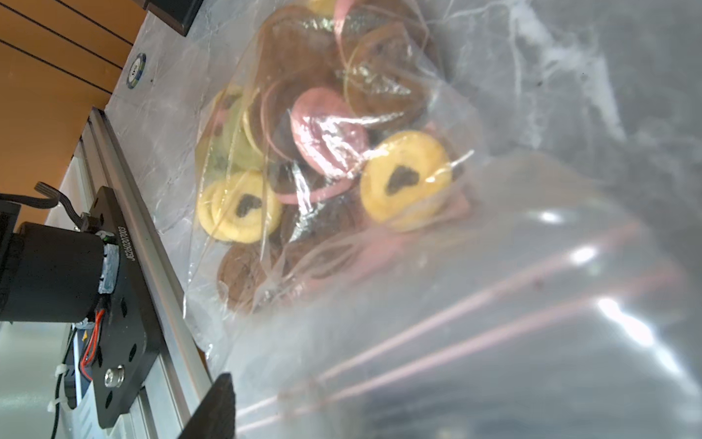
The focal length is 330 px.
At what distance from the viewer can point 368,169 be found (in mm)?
105

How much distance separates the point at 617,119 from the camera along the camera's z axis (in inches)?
3.59

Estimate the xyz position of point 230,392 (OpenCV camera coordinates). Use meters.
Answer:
(-0.031, 0.042, 0.083)

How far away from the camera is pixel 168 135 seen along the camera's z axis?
0.246 m

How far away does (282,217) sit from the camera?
119 millimetres

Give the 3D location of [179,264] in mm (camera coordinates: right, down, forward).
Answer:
(-107, 26, 192)

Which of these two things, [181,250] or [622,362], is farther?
[181,250]

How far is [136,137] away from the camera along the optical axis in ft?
0.950

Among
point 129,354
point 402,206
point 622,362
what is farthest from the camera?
point 129,354

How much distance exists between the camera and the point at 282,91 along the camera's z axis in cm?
11.0

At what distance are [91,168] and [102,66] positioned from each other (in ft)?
0.532

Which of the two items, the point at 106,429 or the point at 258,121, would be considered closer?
the point at 258,121

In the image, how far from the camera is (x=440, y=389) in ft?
0.317

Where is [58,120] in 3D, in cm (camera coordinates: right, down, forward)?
(-41.6, -13.1, 40.7)

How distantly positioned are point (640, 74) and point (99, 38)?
1.813ft

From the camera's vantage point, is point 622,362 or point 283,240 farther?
point 283,240

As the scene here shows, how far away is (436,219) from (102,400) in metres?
0.233

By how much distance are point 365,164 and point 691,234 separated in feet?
0.236

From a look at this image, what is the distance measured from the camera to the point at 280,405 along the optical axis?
123 mm

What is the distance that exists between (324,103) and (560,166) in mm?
67

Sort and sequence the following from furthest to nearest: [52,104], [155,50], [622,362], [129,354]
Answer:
1. [52,104]
2. [155,50]
3. [129,354]
4. [622,362]

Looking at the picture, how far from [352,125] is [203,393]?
0.137m

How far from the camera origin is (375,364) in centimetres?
10.7
